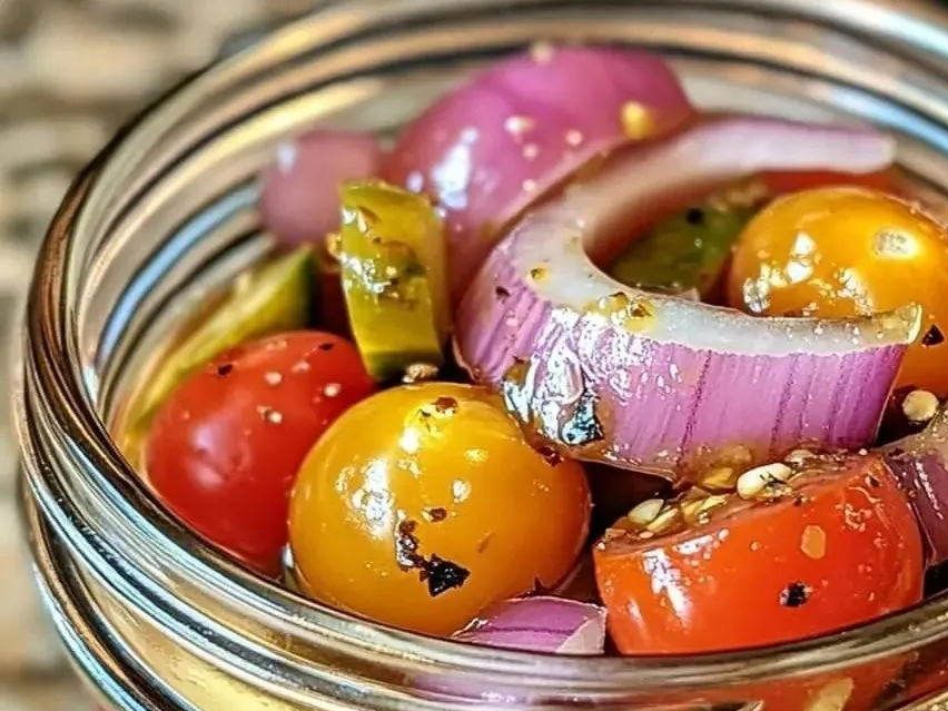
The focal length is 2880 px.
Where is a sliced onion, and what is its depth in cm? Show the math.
Pixel: (672, 344)
Endpoints: (456, 325), (917, 315)
Apparent span = √((917 - 456)² + (325 - 315)²) = 461 px
Physical span ≈ 3.5 cm
Depth = focal length · physical span / apparent span = 2880 · 3.5 / 461 = 21.9 cm
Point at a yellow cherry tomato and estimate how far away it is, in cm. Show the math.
Pixel: (432, 510)
Endpoints: (288, 517), (589, 501)
Apparent span = √((589 - 288)² + (517 - 501)²) = 301 px
Physical span ≈ 2.2 cm
Depth = focal length · physical span / apparent span = 2880 · 2.2 / 301 = 21.0 cm
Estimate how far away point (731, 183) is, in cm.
25.1
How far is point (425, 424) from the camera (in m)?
0.216
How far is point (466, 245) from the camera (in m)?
0.244
